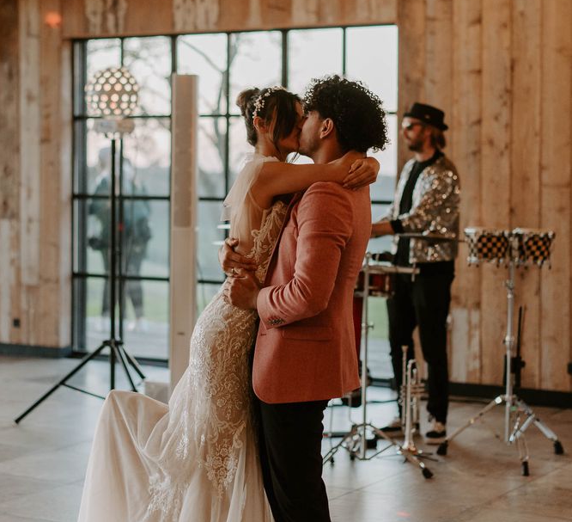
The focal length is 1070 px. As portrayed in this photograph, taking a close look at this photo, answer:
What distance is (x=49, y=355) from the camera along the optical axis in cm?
909

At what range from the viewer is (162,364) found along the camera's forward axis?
866cm

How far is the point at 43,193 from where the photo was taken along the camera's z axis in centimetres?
907

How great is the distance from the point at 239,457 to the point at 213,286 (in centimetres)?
553

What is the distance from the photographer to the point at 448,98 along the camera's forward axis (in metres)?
7.39

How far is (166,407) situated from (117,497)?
0.98 ft

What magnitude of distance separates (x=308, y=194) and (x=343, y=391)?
52cm

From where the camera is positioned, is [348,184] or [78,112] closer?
[348,184]

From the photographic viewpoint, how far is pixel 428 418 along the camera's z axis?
250 inches

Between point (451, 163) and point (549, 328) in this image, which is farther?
point (549, 328)

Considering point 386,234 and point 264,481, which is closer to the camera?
point 264,481

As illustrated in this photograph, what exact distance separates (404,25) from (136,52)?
240cm

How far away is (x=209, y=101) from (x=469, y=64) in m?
2.19

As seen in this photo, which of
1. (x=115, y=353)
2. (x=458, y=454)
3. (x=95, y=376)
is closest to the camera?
(x=458, y=454)

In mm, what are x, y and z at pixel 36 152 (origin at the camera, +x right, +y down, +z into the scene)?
(-2112, -916, 9081)

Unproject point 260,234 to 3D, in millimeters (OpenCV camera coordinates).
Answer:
(-69, -73, 2938)

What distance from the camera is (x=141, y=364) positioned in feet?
28.7

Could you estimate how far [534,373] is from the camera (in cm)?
720

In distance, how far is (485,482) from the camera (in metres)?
5.12

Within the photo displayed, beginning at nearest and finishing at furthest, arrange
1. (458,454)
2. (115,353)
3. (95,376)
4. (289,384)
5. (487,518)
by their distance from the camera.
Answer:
(289,384)
(487,518)
(458,454)
(115,353)
(95,376)

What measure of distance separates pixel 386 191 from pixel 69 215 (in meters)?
2.76

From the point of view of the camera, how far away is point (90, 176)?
910 centimetres

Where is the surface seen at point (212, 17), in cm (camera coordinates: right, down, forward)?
(-57, -187, 831)
